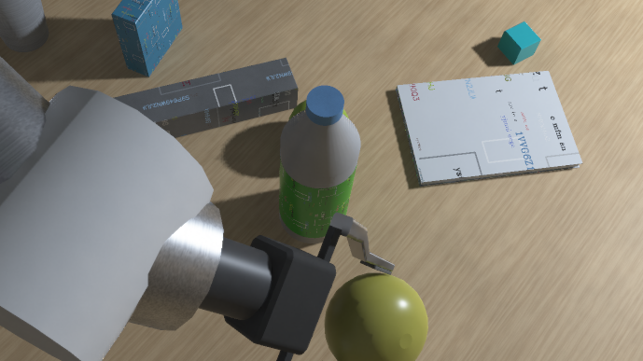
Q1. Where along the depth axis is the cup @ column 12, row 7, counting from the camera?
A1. 75.2 centimetres.

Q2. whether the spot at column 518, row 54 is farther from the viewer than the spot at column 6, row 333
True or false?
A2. True.

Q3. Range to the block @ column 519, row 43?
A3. 83.6 centimetres.

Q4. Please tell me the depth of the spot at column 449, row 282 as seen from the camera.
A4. 72.9 centimetres.

